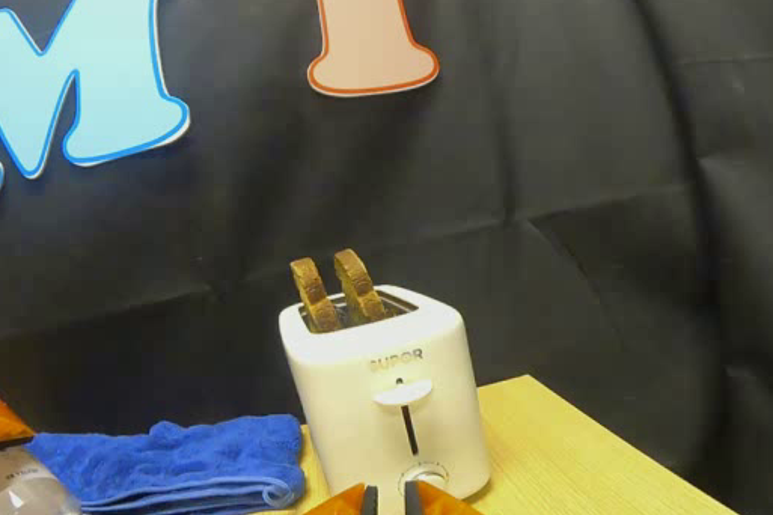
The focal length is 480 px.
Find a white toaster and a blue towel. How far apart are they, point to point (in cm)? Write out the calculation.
White toaster: pixel (386, 378), depth ~ 29.3 cm
Blue towel: pixel (178, 476), depth ~ 36.7 cm
Offset in the image plane ~ 22.3 cm
Depth offset = 36.7 - 29.3 = 7.4 cm
Total distance = sqrt(offset in the image plane**2 + depth offset**2) = sqrt(22.3**2 + 7.4**2) = 23.5 cm
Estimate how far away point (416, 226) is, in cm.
53.9
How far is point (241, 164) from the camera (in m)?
0.480
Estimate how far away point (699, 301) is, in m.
0.448
